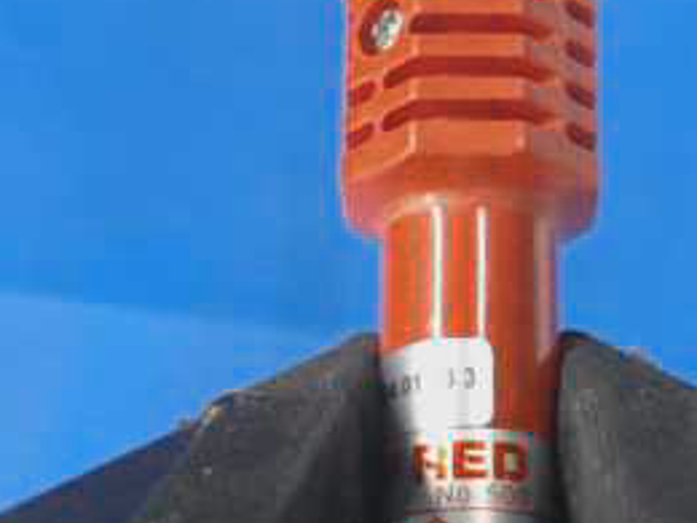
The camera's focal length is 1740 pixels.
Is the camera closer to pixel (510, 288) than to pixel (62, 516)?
no
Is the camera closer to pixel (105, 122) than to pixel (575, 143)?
no
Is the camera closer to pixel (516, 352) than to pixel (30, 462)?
yes
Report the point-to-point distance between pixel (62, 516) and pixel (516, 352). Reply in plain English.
The Euclidean distance from pixel (62, 516) to pixel (516, 352) measures 5.9 cm.
